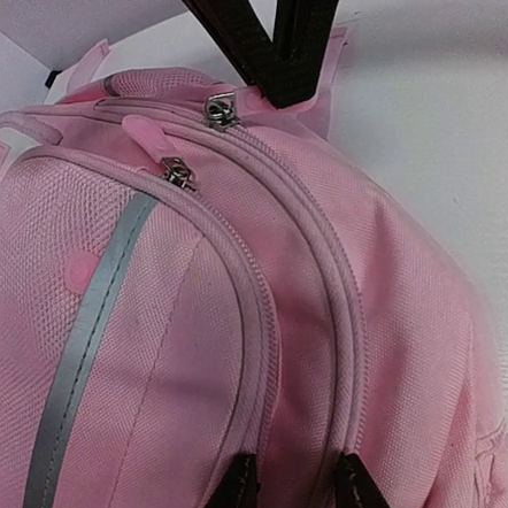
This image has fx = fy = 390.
[request] If you stood in front of the camera facing into its lens, which hand would be on the side of the metal zip slider at pixel (146, 132): right or left?
[reply] Right
[request] Which way should the gripper drift, left or right, to steer clear of the metal zip slider at pixel (146, 132)?
[reply] Right
